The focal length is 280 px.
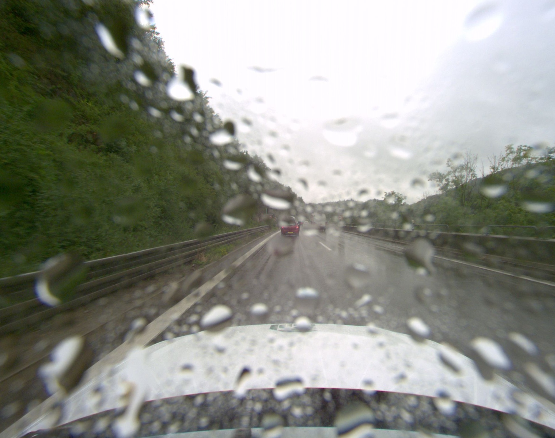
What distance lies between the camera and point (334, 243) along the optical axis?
47407 mm

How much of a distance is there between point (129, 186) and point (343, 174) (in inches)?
1608

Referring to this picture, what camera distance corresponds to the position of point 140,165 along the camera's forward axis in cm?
1284

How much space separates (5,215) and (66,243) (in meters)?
1.11

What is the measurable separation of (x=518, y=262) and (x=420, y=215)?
902 centimetres

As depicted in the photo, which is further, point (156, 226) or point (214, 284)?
point (156, 226)

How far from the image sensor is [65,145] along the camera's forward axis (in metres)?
8.44

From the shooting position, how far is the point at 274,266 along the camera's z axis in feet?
152

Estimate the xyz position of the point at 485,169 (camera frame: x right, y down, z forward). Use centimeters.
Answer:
(2133, -505, 2776)

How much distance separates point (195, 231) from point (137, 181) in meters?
5.74

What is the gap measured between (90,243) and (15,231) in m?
1.39

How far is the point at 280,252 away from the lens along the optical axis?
4666cm

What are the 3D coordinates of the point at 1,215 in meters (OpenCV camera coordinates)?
(-5.26, -0.06, 5.56)

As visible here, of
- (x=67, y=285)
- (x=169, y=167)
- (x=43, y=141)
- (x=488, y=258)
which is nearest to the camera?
(x=67, y=285)

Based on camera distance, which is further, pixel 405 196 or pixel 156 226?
pixel 405 196

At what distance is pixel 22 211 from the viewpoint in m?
6.05

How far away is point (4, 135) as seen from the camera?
19.6ft

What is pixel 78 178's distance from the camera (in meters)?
8.26

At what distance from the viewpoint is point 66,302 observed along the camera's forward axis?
419 centimetres

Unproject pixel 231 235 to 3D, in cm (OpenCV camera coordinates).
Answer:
(-297, 108, 1841)

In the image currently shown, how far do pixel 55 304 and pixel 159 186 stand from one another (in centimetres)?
807

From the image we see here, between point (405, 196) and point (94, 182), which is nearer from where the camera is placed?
point (94, 182)

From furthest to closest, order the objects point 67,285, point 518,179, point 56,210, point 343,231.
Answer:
point 343,231 → point 518,179 → point 56,210 → point 67,285
